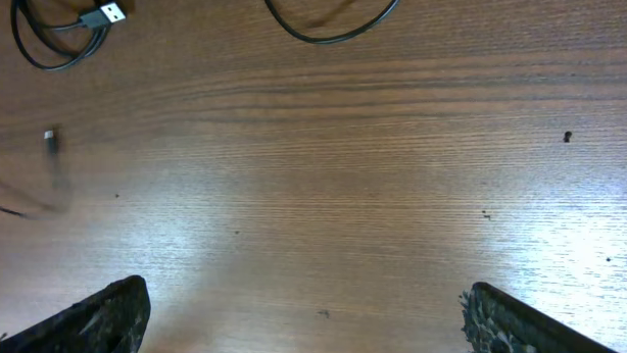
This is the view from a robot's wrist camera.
Tell me how far into the scene the surface at (x=127, y=129) sits, measured from the camera.
[A] 77 mm [B] 279 mm [C] 147 mm [D] 41 mm
[B]
Is the surface at (x=461, y=57) in front of the surface at (x=339, y=232), as seen from the camera?
[A] Yes [B] No
[A]
Is the surface at (x=155, y=217) at a shallower depth than the surface at (x=270, y=178)?
[A] Yes [B] No
[B]
Work out how far the surface at (x=292, y=20) is from the camera's viewpoint.
[A] 319 mm [B] 151 mm [C] 464 mm [D] 220 mm
[D]
What is the depth value of the surface at (x=473, y=34)?
[A] 200 mm [B] 428 mm
[A]
What's the distance between the surface at (x=270, y=178) and the surface at (x=292, y=20)?
[A] 116 mm [B] 79 mm
[A]
